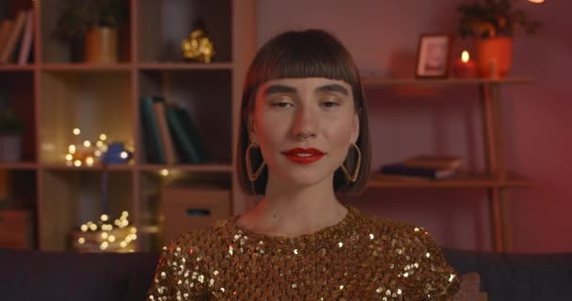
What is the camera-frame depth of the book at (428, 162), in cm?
238.9
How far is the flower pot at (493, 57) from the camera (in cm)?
227.3
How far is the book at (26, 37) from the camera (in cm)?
242.2
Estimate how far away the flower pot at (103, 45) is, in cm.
244.5
